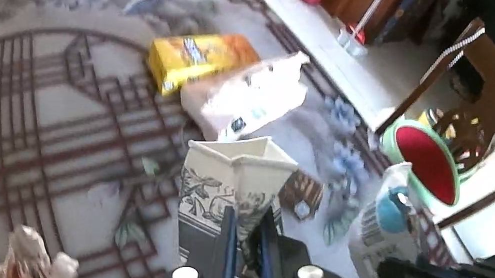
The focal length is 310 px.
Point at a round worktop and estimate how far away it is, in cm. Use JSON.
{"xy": [18, 103], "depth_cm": 26.7}
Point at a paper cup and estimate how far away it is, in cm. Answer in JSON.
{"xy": [222, 184], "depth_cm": 11.6}
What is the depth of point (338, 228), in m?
0.324
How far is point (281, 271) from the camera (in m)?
0.082
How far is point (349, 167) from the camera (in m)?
0.386
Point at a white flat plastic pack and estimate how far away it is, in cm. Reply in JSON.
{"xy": [247, 99], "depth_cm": 34.3}
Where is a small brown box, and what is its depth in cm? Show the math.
Position in the image: (300, 193)
Opposite edges: (290, 213), (313, 178)
Apparent size = sqrt((313 - 290)^2 + (213 - 178)^2) = 42 px
Physical size ≈ 4.5 cm
Depth = focal length * physical size / apparent size = 310 * 4.5 / 42 = 33.2 cm
